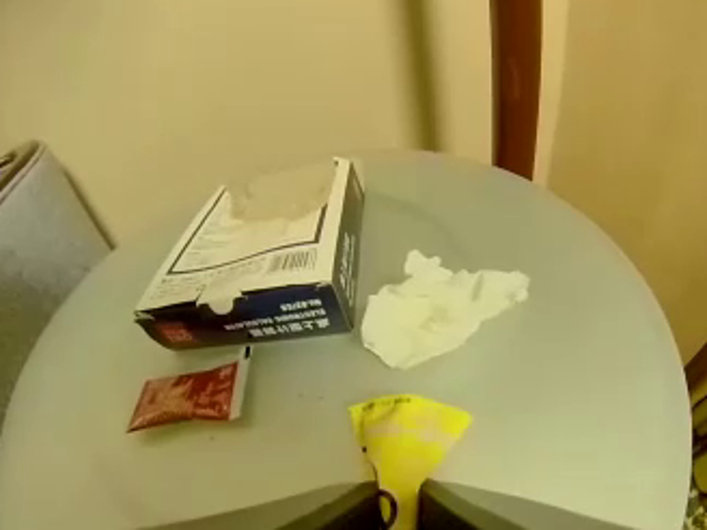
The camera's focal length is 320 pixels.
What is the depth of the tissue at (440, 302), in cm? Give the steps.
Physical span ≈ 5.3 cm
Edge pixels: (407, 255), (467, 340)
Span in pixels = sqrt((467 - 407)^2 + (340 - 255)^2) = 104 px
Distance from the camera = focal length * physical span / span in pixels = 320 * 5.3 / 104 = 16.3 cm
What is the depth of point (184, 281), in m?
0.170
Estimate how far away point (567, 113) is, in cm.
65.5
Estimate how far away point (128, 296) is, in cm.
22.8
